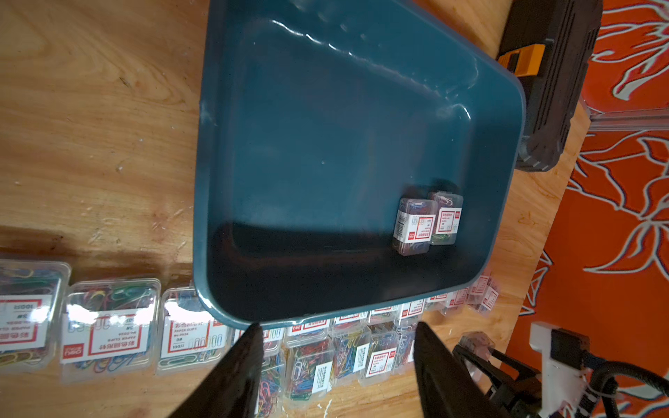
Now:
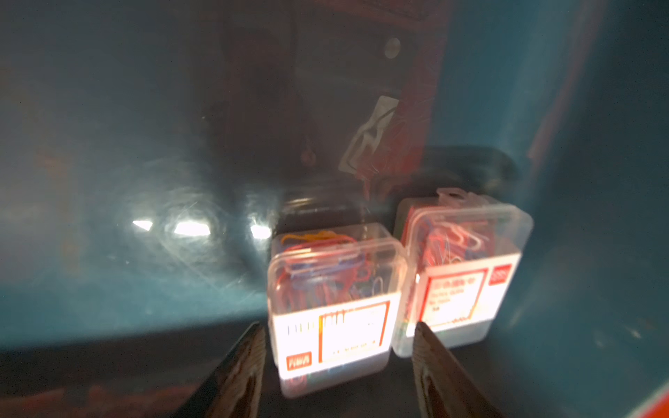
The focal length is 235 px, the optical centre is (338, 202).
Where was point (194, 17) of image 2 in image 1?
[400, 142]
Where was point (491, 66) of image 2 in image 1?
[448, 157]
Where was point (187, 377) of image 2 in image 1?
[363, 255]
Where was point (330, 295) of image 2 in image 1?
[420, 212]
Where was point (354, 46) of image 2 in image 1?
[423, 150]
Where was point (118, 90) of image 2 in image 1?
[383, 154]
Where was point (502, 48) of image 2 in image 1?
[450, 153]
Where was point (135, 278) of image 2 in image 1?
[366, 206]
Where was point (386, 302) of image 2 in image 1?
[431, 218]
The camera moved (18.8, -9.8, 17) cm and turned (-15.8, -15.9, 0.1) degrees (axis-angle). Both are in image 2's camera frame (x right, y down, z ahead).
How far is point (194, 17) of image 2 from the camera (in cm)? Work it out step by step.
In image 1: (400, 142)
Lens distortion: small, but non-square pixels can throw off triangulation
Depth ≈ 6.1 cm
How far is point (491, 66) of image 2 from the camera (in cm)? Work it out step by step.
In image 1: (448, 157)
Lens distortion: small, but non-square pixels can throw off triangulation
Depth ≈ 8.6 cm
